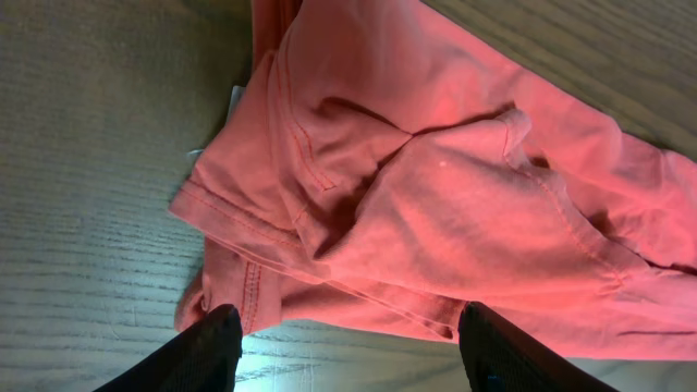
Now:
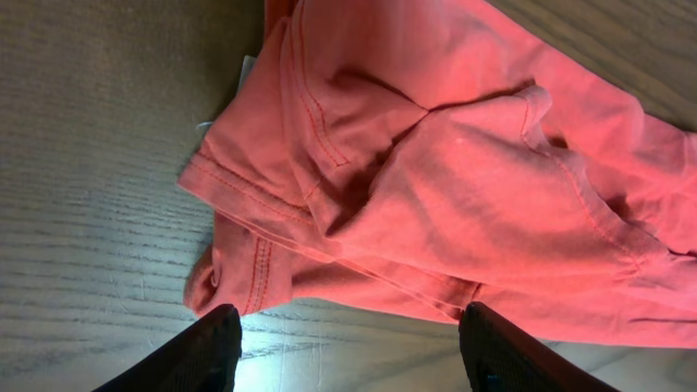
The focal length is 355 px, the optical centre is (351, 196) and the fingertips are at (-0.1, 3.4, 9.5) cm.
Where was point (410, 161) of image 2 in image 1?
[395, 184]
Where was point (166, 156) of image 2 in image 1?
[157, 184]
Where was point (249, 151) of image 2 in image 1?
[239, 178]
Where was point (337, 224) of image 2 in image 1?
[324, 247]
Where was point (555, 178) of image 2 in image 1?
[537, 197]
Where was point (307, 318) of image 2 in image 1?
[298, 339]
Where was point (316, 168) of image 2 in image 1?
[304, 193]
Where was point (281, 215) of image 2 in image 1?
[270, 239]
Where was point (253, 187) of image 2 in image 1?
[242, 213]
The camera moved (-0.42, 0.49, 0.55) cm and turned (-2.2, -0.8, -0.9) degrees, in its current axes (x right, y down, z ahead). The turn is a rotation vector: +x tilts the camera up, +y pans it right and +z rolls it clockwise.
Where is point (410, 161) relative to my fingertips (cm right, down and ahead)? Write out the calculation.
Match in image 1: (395, 184)
Lens distortion: small
Without the rotation = (395, 184) rotated by (2.2, 0.8, 0.9) degrees = (400, 171)
Shift in x = 400 - 410 = -10 px
Pixels from centre = 400 - 351 = 49 px
Depth = (focal length × move right - pixels from centre × move ahead) / shift = (355 × (-0.42) - 49 × 0.55) / (-10) = (-149.1 - 26.95) / (-10) = -176.05 / (-10) = 17.6 cm
Right of the camera = (x - centre x) × depth / focal length = (410 - 351) × 17.6 / 355 = 2.9 cm
Down from the camera = (y - centre y) × depth / focal length = (161 - 196) × 17.6 / 355 = -1.7 cm
Offset = (right, down, depth) - fingertips = (2.9, -1.7, 17.6) - (-0.1, 3.4, 9.5) = (3.0, -5.1, 8.1) cm
Between the fingers? no
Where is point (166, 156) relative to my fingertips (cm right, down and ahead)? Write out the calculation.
Match in image 1: (157, 184)
Lens distortion: small, but the shift is too small to rely on once the turn is undone
Depth ≈ 16.9 cm
Right of the camera = (x - centre x) × depth / focal length = (166 - 351) × 16.9 / 355 = -8.8 cm
Down from the camera = (y - centre y) × depth / focal length = (156 - 196) × 16.9 / 355 = -1.9 cm
Offset = (right, down, depth) - fingertips = (-8.8, -1.9, 16.9) - (-0.1, 3.4, 9.5) = (-8.7, -5.3, 7.4) cm
Between the fingers? no
